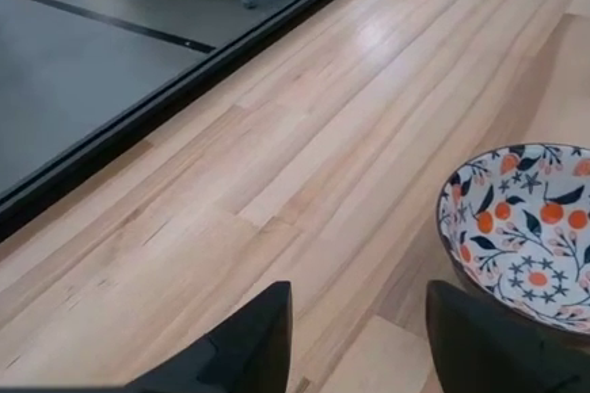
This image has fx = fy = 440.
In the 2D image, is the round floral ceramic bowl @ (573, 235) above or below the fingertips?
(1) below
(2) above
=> 2
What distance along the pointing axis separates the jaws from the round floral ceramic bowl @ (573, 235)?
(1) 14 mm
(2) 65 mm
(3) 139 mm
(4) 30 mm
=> 3
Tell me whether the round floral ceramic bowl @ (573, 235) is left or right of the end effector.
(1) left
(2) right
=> 2
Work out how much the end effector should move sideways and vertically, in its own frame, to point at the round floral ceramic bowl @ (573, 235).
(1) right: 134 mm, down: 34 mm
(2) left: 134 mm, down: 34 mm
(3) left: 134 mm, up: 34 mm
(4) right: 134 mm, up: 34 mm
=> 1
